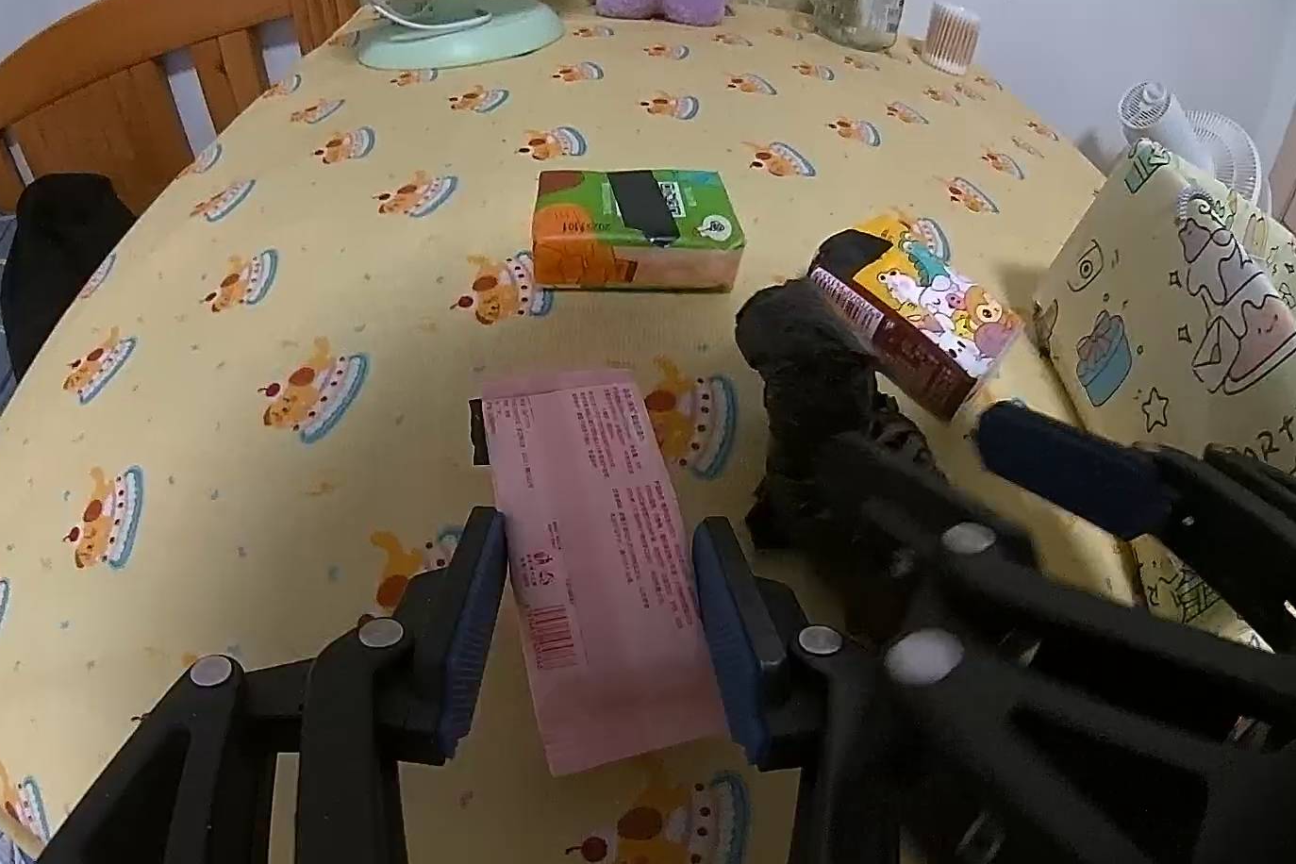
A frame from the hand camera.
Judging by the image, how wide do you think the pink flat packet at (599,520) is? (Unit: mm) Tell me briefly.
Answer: Roughly 38 mm.
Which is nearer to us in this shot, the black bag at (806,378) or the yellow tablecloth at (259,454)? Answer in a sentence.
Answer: I'd say the black bag.
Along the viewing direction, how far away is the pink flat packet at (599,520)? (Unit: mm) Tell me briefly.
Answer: Roughly 122 mm from the viewpoint.
